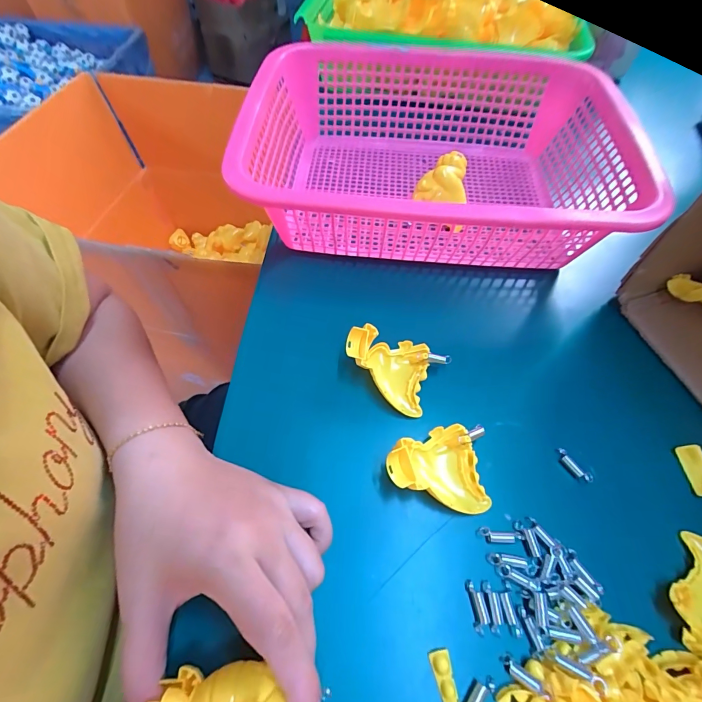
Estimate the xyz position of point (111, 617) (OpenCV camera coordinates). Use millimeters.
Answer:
(-137, 153, 207)

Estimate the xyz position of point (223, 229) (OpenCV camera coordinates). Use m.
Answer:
(-0.322, -0.306, 0.908)

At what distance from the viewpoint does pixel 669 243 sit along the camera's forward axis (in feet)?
0.942

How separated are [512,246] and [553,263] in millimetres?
61

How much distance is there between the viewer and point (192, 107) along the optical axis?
669mm

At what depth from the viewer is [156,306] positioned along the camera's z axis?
0.550 metres

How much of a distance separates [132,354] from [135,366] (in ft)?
0.051

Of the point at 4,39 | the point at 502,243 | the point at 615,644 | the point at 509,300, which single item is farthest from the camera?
the point at 4,39

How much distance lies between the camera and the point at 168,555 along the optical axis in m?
0.180

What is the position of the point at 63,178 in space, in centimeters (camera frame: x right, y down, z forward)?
(-66.1, -39.5, 82.8)

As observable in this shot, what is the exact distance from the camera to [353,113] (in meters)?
0.434

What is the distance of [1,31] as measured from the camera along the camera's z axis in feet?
4.085

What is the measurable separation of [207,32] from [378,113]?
1784 mm

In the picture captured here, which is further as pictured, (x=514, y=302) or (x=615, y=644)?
(x=514, y=302)

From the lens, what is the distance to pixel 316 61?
0.392m

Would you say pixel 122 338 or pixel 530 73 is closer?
pixel 122 338

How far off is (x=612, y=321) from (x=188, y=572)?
15.14 inches

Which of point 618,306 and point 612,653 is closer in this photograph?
point 612,653

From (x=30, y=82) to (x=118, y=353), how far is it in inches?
55.42

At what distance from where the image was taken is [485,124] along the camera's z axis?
444 millimetres

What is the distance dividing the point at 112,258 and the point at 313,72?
33.2 cm

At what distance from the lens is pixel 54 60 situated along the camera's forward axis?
1.225 m

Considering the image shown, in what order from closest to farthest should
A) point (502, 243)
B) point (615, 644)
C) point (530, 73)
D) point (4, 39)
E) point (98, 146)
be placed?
1. point (615, 644)
2. point (502, 243)
3. point (530, 73)
4. point (98, 146)
5. point (4, 39)
